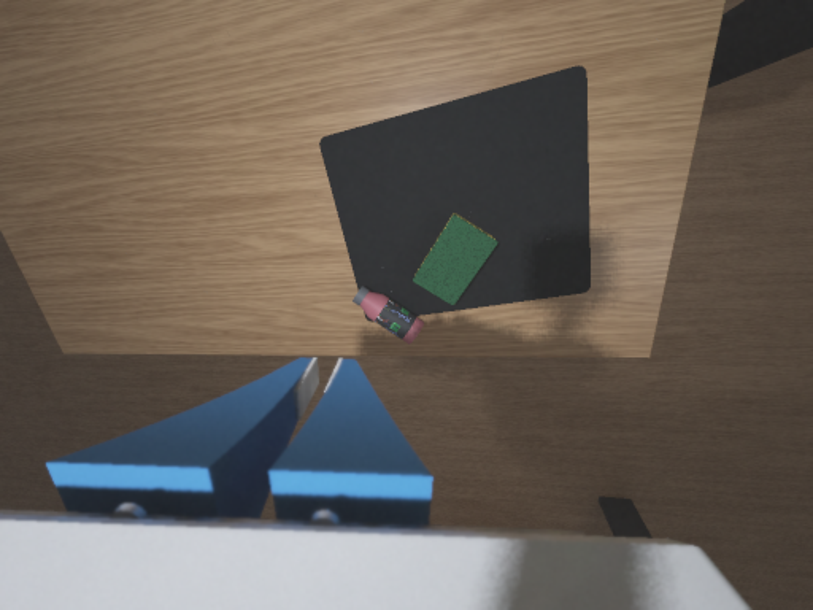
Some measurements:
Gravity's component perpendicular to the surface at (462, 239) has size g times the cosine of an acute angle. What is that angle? 0 deg
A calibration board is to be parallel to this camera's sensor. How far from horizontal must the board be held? 22 deg
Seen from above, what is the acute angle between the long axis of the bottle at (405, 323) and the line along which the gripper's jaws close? 32 deg
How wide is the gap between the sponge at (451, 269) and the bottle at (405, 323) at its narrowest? 5.1 cm
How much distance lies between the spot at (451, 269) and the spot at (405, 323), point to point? 10.8 cm
